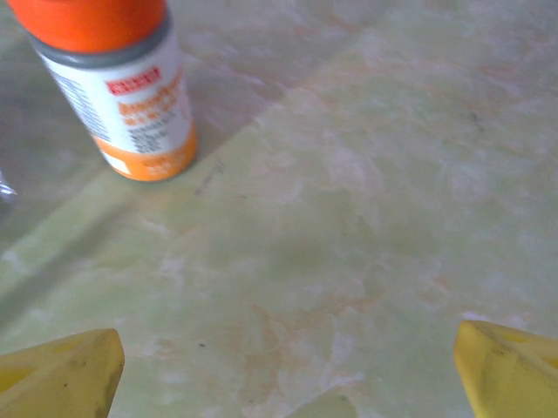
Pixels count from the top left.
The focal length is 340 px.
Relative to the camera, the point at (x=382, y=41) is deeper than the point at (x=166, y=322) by 10.9 cm.
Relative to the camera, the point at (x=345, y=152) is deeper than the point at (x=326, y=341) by 5.2 cm.
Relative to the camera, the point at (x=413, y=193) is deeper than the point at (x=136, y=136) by 5.3 cm.
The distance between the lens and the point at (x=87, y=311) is 16.2 cm.
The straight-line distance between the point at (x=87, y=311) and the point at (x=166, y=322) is 3.8 cm.
